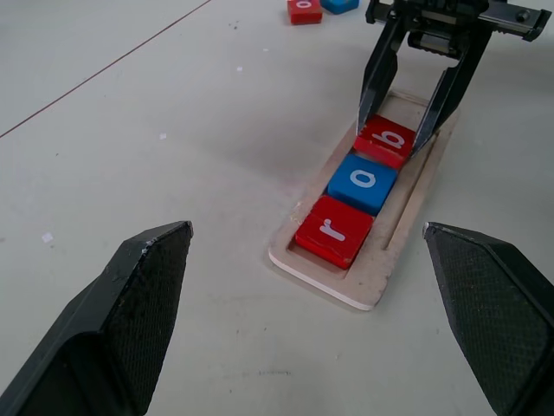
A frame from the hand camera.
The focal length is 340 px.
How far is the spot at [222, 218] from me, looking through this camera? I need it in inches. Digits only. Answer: 7.7
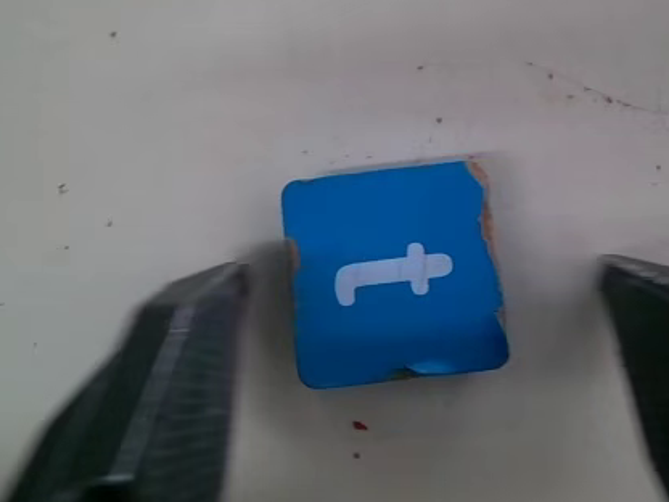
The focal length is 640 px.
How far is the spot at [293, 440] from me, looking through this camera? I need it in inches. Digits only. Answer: 4.1
